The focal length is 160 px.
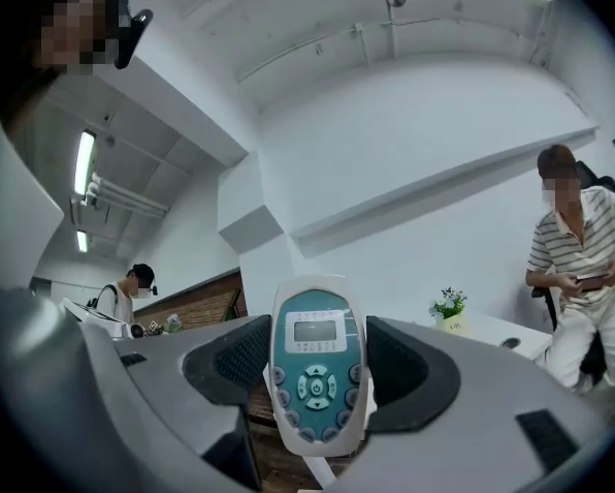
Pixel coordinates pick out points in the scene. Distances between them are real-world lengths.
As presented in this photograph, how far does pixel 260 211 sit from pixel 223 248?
2.086 feet

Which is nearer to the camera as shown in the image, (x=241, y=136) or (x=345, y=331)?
(x=345, y=331)

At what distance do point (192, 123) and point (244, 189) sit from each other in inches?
23.16

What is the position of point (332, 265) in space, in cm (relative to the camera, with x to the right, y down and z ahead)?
(16.1, 11.9, 97.8)

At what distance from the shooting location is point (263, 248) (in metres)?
0.991

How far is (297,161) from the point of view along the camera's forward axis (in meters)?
1.053

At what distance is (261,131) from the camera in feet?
4.422

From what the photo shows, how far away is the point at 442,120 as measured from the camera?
0.657 m

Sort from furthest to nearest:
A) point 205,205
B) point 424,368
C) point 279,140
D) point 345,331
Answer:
point 205,205, point 279,140, point 345,331, point 424,368

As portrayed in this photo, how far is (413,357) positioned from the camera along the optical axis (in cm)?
4.5

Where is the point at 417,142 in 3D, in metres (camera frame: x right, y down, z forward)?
(0.675, -0.648, 0.719)

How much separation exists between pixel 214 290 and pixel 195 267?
0.308 metres

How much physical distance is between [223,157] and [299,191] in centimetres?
70.4

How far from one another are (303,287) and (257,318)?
3.5cm

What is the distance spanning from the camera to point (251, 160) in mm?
1010

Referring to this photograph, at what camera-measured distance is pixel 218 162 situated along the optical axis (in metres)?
1.635

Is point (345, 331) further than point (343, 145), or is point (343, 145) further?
point (343, 145)

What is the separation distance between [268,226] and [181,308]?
1.854 meters

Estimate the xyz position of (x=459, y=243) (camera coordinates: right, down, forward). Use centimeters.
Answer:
(88.3, -1.2, 67.5)

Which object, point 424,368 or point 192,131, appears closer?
point 424,368

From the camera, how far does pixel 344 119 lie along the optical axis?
0.976 metres

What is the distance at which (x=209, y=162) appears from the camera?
1.745 meters

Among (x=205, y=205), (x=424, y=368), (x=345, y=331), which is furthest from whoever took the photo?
(x=205, y=205)
